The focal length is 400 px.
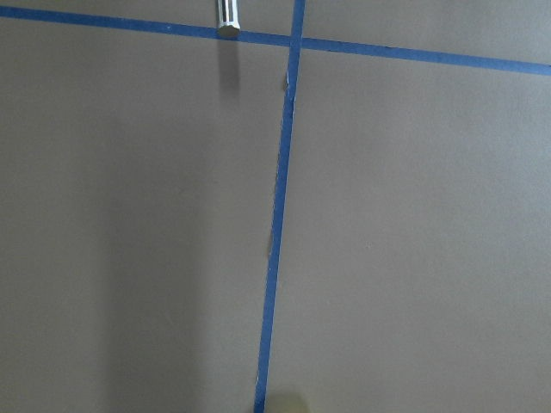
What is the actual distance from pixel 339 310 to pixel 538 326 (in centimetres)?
19.9

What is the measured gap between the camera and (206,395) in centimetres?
38.0

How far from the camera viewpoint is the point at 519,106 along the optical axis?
38.5cm

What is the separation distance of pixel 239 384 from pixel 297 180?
20.3 cm

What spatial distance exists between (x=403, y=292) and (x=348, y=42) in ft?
0.802

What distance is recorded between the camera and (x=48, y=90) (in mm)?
367

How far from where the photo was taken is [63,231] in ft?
1.216

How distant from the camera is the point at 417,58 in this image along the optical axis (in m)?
0.380

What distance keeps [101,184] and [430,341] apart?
34.9 cm

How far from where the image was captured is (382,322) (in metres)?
0.385

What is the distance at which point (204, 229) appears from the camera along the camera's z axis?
37.6cm

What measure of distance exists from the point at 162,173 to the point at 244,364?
198 mm

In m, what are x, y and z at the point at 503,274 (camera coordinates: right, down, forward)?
(0.222, 0.068, 0.389)

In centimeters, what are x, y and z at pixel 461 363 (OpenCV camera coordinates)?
(18.1, 15.5, 39.0)

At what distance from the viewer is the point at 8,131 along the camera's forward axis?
366 mm

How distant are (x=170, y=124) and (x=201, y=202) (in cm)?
7.9

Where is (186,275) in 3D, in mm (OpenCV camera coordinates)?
(-85, 67, 376)

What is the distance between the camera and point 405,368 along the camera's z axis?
38.8 centimetres
